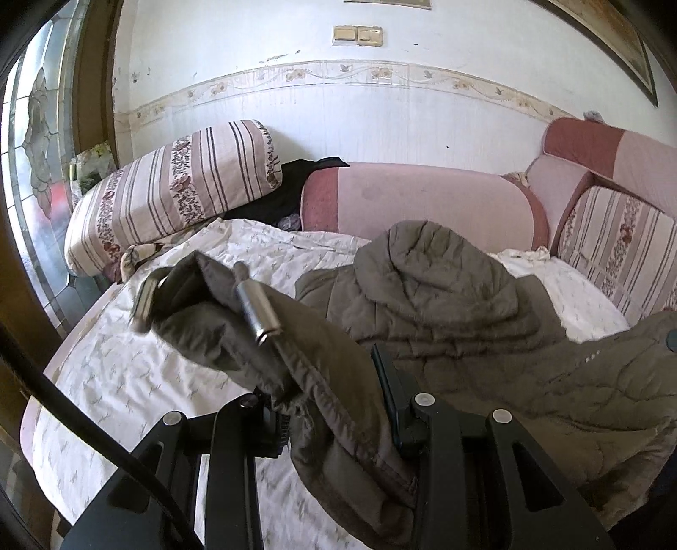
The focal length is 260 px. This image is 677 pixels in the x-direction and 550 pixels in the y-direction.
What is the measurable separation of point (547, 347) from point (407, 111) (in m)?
0.843

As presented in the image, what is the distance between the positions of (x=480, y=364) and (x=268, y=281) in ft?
1.435

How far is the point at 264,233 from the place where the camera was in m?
0.672

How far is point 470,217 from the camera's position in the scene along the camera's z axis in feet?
2.169

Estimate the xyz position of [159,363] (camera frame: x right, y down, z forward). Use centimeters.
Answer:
(-28.9, 12.8, 33.6)

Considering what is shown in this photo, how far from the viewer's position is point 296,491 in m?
0.206

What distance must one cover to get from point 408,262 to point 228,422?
1.225 ft

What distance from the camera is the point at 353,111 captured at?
76.7 cm

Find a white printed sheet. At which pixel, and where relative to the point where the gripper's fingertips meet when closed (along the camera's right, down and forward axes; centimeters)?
(126,381), offset (-33.8, 12.2, 16.4)

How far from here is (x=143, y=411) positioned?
257mm

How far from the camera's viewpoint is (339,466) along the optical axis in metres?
0.068

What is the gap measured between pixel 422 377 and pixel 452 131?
884 millimetres

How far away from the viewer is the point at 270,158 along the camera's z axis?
2.050 feet

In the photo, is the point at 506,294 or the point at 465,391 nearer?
the point at 465,391

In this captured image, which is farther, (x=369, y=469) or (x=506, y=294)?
(x=506, y=294)

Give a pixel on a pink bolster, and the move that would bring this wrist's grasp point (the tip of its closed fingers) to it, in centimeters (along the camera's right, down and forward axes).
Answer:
(423, 198), offset (23.3, -26.7, 53.1)

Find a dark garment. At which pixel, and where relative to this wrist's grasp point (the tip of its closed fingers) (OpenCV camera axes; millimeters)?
[295,186], offset (-127, -329, 614)

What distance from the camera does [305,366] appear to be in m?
0.072

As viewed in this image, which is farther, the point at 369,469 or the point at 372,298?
the point at 372,298

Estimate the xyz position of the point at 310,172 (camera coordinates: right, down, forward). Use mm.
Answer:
(-87, -351, 768)

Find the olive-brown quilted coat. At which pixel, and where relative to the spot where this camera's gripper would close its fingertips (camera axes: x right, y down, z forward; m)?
[444, 304], offset (0.153, -0.005, 0.221)

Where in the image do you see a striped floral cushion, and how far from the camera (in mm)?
(177, 182), 565 mm
